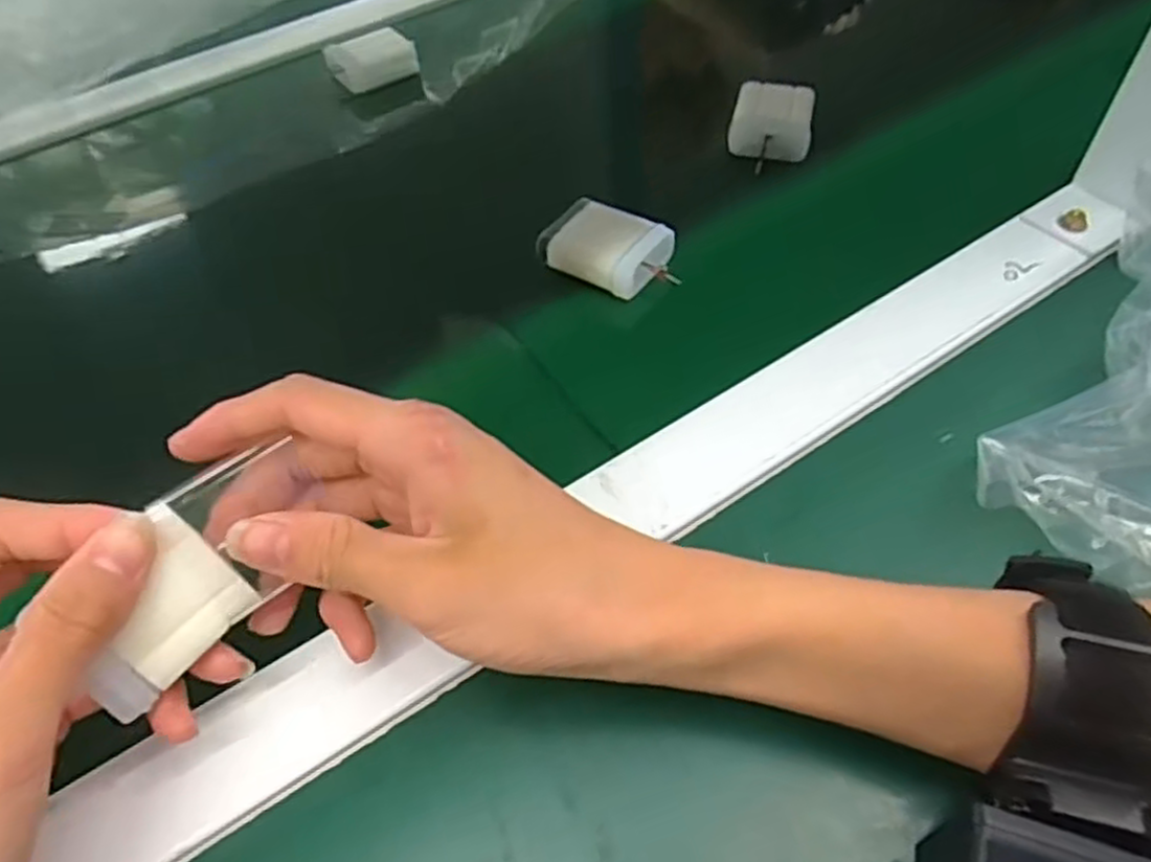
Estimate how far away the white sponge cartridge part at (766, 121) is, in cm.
43.6
